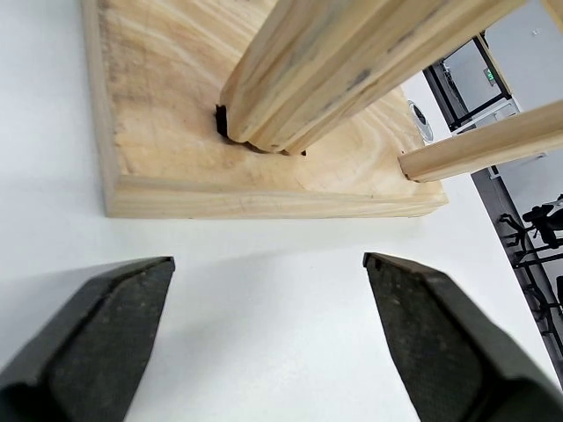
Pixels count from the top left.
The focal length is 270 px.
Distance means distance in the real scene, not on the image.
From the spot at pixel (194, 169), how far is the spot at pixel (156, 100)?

Around 2.7 centimetres, point to point.

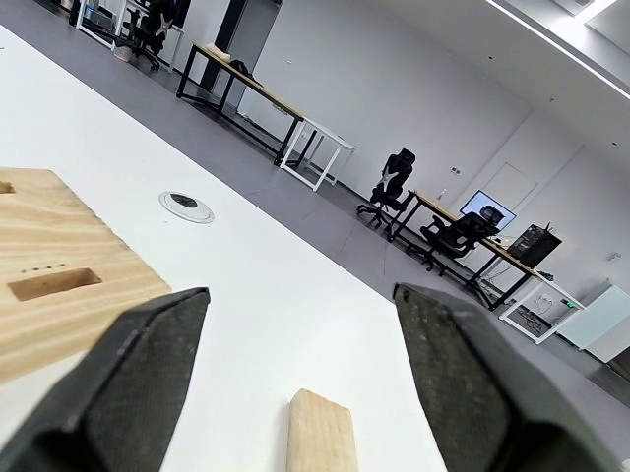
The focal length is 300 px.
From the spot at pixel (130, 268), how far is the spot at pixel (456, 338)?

Around 18.6 centimetres, point to point.

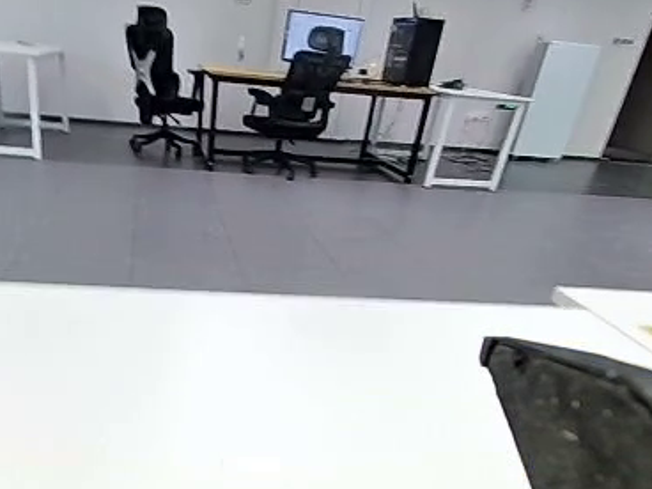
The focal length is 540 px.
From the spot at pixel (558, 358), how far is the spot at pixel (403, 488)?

Around 25.1 centimetres, point to point.

